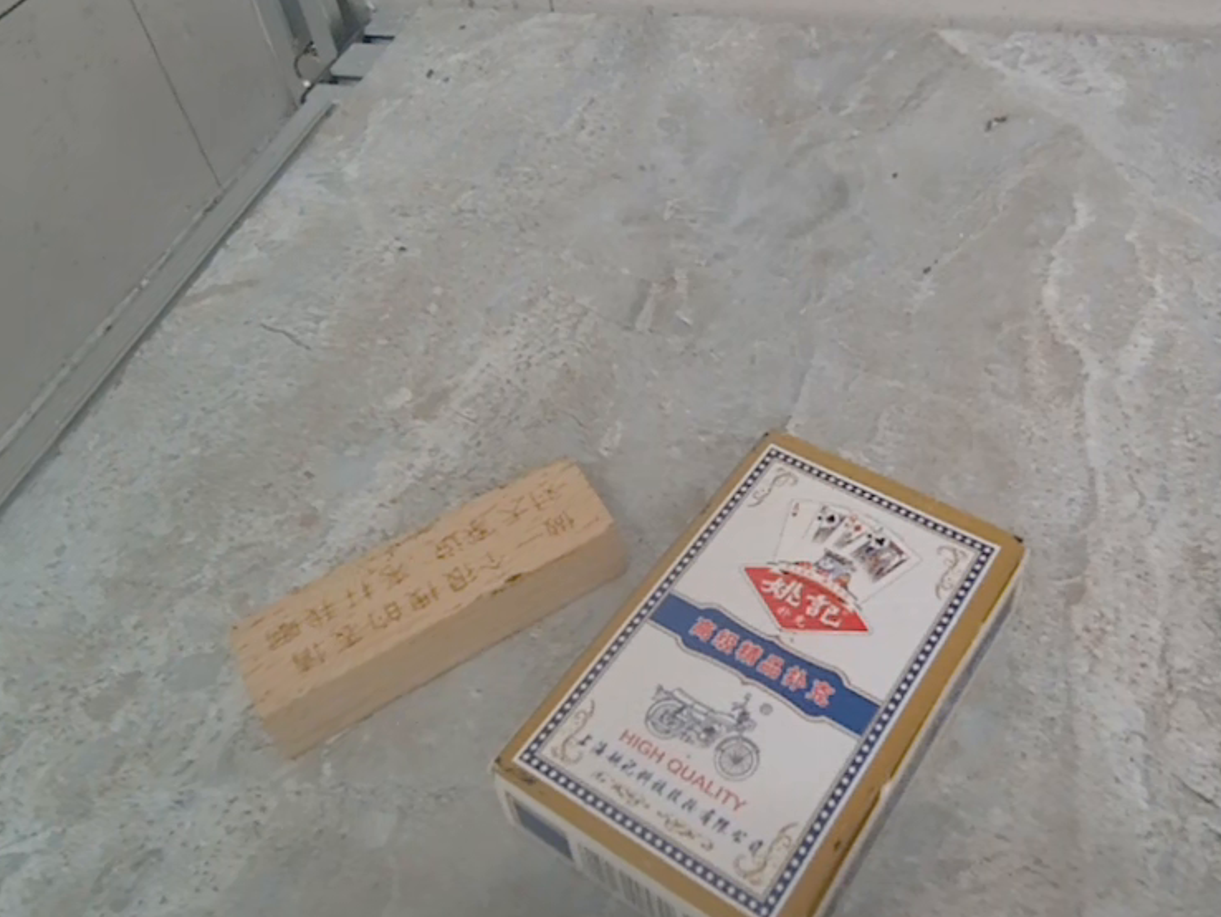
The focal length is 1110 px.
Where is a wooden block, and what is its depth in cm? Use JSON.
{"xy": [426, 600], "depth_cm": 21.9}
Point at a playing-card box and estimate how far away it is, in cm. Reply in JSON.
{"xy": [761, 714], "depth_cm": 19.0}
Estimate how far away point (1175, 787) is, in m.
0.19
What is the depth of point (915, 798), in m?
0.19
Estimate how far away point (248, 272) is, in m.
0.32
